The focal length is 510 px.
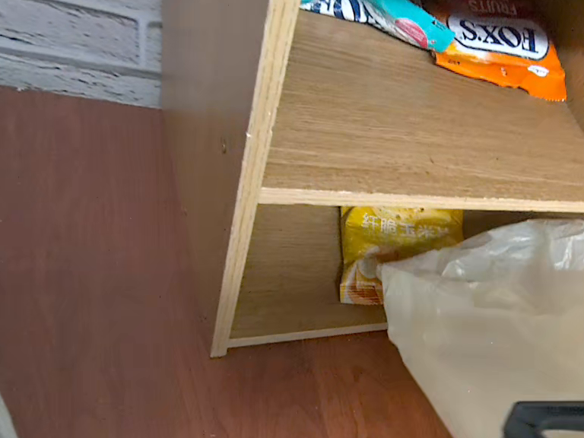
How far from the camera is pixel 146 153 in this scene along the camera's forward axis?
1.761 ft

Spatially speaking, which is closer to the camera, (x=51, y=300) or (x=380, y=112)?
(x=380, y=112)

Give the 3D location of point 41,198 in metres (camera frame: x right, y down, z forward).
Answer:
(-0.182, -0.008, 0.482)

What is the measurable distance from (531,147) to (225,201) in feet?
0.782

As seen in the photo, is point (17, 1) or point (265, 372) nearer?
point (265, 372)

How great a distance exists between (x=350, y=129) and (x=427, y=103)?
79 mm

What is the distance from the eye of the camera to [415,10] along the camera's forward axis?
0.394m

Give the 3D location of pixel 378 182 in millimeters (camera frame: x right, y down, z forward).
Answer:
(53, -21, 324)

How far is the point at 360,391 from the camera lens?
1.385ft

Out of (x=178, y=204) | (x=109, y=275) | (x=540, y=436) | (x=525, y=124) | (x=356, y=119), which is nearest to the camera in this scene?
(x=540, y=436)

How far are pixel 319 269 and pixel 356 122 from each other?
15.2cm

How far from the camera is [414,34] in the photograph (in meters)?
0.409

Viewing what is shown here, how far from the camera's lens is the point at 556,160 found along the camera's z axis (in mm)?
395

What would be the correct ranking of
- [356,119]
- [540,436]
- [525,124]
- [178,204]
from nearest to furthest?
[540,436]
[356,119]
[525,124]
[178,204]

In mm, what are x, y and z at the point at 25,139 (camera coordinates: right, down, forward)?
(-201, -52, 518)

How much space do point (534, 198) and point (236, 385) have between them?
0.860ft

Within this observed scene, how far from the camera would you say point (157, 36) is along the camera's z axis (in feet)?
1.814

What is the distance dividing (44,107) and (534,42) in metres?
0.422

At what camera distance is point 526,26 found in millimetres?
449

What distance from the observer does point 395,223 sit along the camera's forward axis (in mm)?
498

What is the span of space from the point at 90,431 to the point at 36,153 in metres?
0.231

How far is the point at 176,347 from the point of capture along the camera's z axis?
0.420m

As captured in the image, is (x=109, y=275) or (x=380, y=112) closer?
(x=380, y=112)
